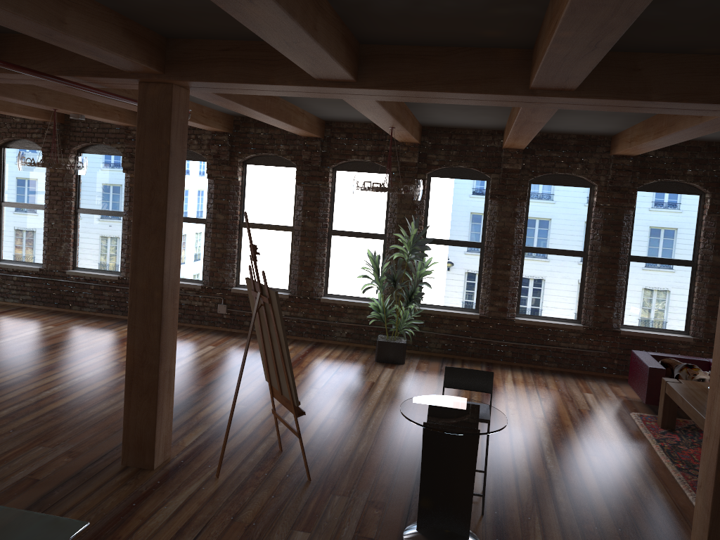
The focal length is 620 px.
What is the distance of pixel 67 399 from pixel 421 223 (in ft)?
17.2

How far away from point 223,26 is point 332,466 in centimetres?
363

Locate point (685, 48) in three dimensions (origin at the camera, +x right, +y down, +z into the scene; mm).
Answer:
(2010, -1193, 3850)

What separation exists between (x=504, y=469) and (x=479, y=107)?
3758mm

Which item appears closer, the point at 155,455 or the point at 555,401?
the point at 155,455

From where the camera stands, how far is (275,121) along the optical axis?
7.49m

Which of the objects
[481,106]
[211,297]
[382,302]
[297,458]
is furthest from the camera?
[211,297]

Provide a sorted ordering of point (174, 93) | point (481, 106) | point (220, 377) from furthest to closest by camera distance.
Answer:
point (220, 377), point (481, 106), point (174, 93)

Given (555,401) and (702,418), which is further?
(555,401)

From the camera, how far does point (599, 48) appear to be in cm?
298

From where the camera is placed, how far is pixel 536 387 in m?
8.13

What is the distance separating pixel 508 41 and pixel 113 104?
469 centimetres

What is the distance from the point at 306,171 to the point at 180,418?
4468 millimetres

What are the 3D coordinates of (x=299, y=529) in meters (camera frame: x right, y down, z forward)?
(-0.42, 2.00, 4.32)

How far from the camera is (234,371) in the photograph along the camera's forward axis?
7.82m

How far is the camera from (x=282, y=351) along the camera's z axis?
16.1 feet

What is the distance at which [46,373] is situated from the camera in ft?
23.7

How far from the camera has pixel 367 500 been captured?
4791 mm

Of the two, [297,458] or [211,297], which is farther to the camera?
[211,297]

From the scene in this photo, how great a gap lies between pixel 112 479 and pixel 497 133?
21.7 ft

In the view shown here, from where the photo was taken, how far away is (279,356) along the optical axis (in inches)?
197

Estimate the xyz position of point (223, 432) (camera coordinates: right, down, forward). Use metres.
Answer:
(-1.29, 1.81, 5.89)

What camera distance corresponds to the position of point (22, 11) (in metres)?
3.19
